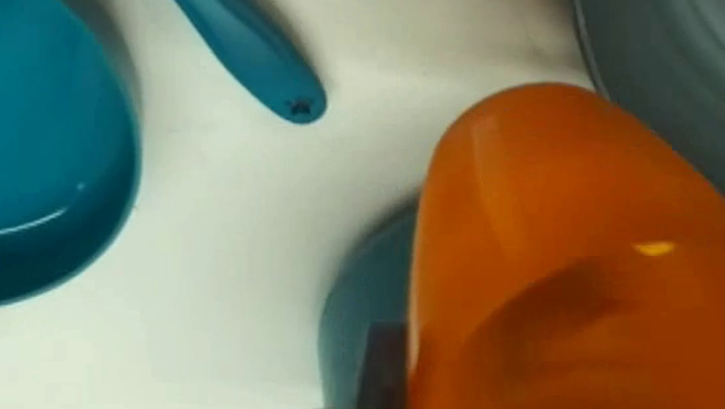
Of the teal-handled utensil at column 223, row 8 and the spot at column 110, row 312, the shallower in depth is the teal-handled utensil at column 223, row 8.
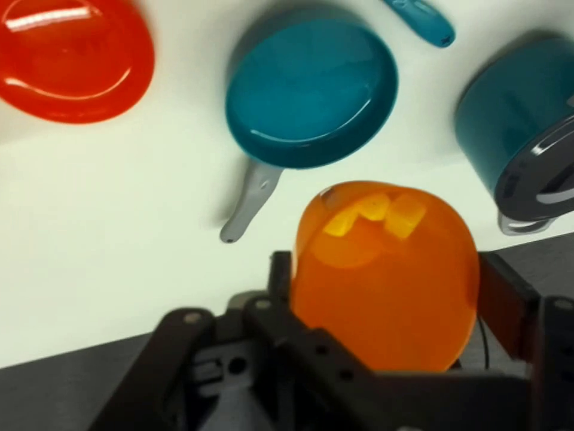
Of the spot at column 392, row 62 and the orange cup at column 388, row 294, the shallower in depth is the orange cup at column 388, row 294.
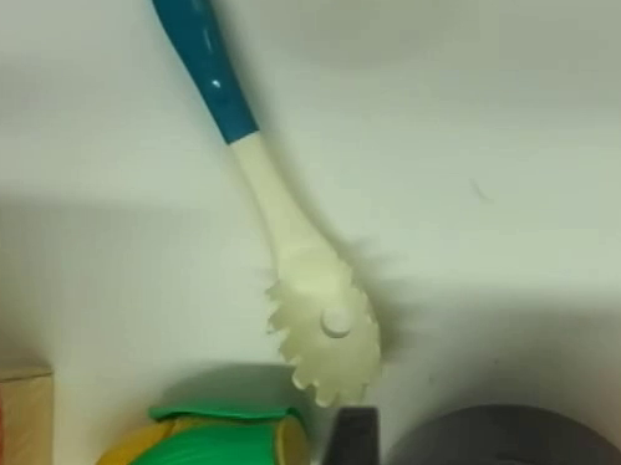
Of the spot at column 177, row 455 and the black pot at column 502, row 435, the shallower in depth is the black pot at column 502, row 435.
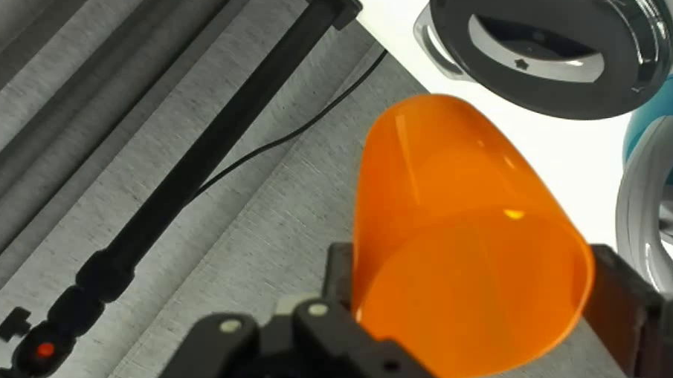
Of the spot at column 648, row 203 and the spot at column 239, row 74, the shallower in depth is the spot at column 648, row 203.
